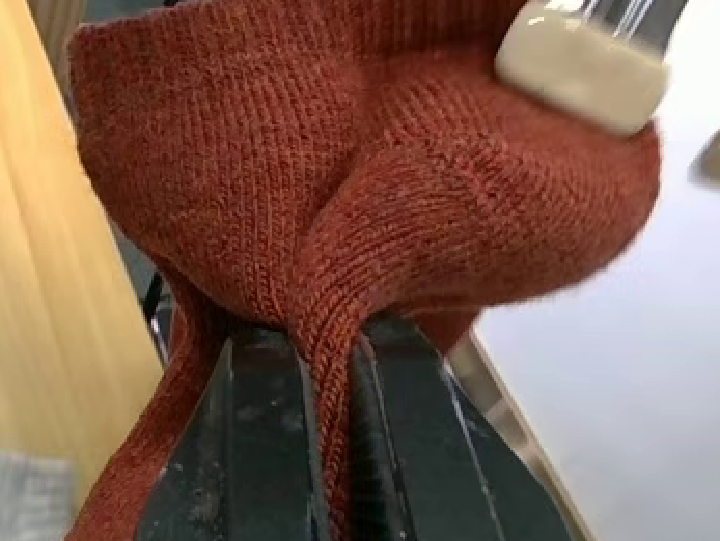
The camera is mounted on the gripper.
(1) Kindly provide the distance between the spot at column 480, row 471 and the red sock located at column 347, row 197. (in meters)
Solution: Close to 0.036 m.
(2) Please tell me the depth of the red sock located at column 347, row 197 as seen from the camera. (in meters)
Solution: About 0.094 m from the camera.
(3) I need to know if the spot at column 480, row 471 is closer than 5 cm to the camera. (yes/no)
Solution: no
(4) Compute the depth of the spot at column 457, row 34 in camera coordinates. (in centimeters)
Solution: About 10.6 cm.
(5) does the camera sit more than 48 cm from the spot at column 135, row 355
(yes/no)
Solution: no
